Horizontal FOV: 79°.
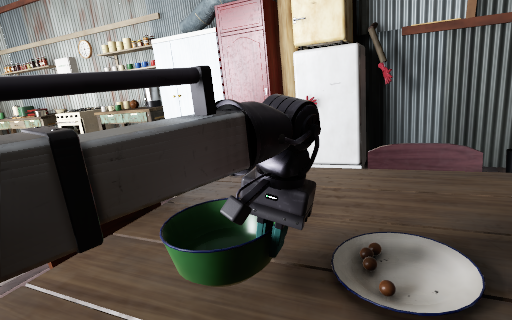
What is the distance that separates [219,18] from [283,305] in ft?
11.826

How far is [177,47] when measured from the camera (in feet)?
12.933

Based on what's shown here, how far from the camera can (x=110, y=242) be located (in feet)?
2.528

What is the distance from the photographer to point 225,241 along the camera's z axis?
1.868 ft

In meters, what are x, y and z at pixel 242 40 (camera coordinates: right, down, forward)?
(-0.153, -1.358, 3.504)

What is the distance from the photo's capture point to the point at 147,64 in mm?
4618

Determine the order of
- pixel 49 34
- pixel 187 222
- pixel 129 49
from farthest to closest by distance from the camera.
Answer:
pixel 49 34, pixel 129 49, pixel 187 222

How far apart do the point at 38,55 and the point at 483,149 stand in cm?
727.1

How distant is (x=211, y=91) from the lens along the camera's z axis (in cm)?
29.4

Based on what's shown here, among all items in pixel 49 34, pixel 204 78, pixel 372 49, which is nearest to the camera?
pixel 204 78

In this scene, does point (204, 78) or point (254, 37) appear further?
point (254, 37)

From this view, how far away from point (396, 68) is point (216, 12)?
6.982ft

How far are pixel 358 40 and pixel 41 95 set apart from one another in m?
3.840

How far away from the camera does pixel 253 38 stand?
3.445 meters

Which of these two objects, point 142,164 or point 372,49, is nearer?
point 142,164

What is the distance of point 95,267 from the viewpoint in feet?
2.180

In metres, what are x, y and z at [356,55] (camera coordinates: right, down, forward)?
(0.994, -1.033, 3.048)

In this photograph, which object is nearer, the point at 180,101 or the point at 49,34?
the point at 180,101

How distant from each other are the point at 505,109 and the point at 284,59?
228.2 centimetres

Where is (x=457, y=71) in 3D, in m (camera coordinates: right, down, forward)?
(2.036, -0.894, 3.116)

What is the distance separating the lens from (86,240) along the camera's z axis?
19.8 cm

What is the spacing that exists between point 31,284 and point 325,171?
0.916 meters

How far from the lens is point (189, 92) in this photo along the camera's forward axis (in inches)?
159.41
